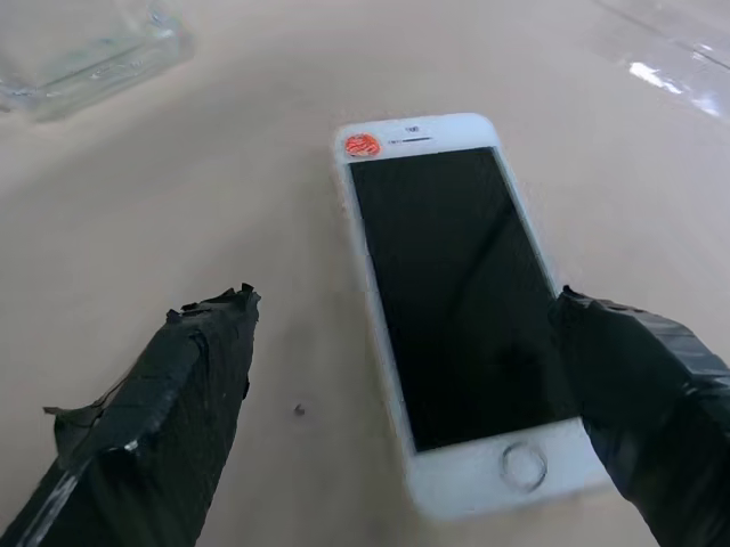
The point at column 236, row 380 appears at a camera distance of 8.5cm.
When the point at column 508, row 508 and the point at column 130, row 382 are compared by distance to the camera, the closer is the point at column 130, row 382.
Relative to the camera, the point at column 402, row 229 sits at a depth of 12.5cm.
